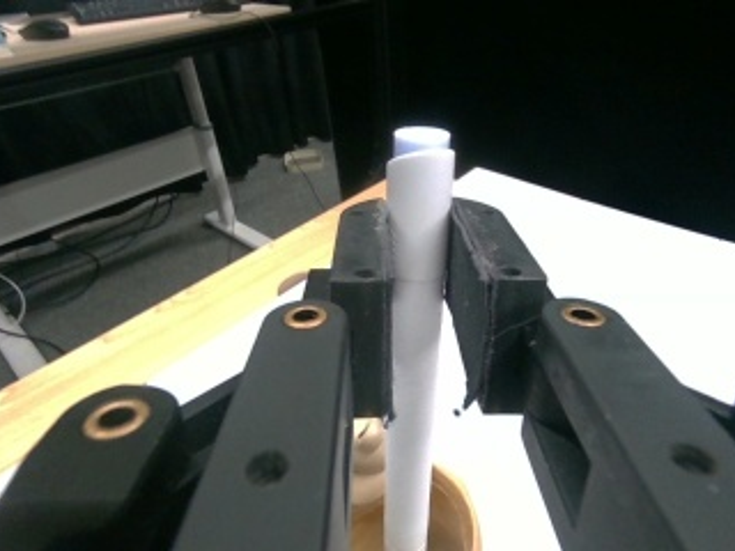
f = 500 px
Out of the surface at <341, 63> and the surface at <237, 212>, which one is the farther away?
The surface at <237, 212>
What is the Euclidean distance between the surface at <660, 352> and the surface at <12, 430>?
0.43 meters
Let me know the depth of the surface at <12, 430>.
0.33 meters
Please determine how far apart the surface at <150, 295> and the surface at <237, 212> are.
0.53 meters
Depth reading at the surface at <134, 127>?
1.56 meters
